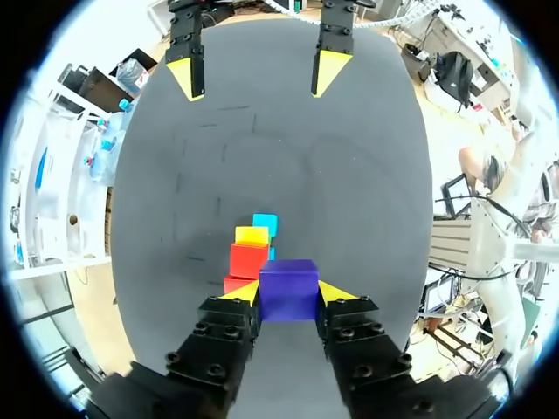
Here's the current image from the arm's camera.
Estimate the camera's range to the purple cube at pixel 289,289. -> 9.1 cm
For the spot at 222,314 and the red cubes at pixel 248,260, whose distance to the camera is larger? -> the red cubes at pixel 248,260
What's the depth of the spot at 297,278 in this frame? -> 9.1 cm
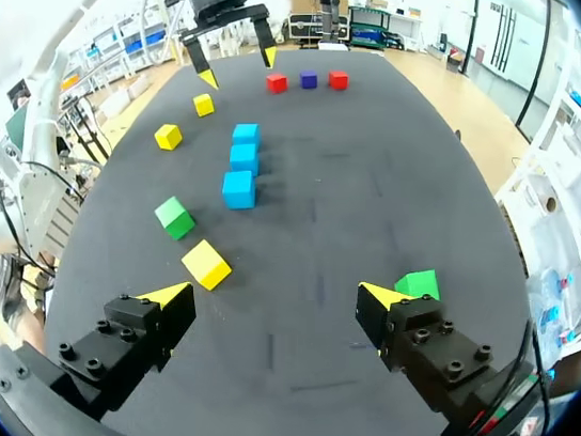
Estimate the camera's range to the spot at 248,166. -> 25.8 cm
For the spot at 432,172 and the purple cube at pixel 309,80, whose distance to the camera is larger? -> the purple cube at pixel 309,80
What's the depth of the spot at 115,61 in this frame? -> 261.8 cm
